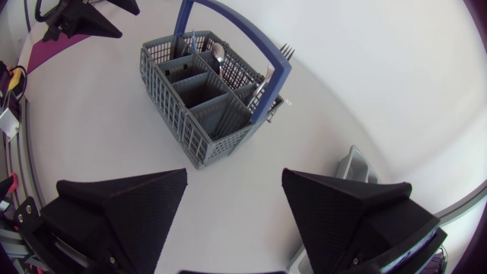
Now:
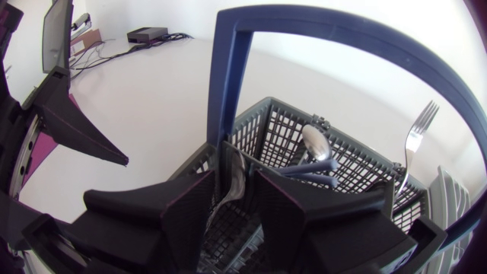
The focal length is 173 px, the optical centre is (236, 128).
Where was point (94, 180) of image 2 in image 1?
[106, 58]
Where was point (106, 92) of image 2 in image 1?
[126, 15]
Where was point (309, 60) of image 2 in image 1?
[279, 38]
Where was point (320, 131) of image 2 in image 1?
[223, 47]
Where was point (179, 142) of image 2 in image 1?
hidden
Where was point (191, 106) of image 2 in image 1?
hidden
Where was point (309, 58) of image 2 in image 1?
[279, 36]
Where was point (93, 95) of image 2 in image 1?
[116, 15]
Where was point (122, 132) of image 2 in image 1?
[132, 39]
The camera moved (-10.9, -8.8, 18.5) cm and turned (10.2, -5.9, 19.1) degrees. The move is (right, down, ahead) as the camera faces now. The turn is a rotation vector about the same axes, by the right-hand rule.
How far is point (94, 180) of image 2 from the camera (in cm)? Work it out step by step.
Same point in image 1: (106, 58)
Lens distortion: too large to triangulate
Depth ≈ 20.2 cm
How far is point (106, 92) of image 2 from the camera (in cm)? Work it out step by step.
Same point in image 1: (126, 15)
Lens distortion: too large to triangulate
Depth ≈ 37.9 cm
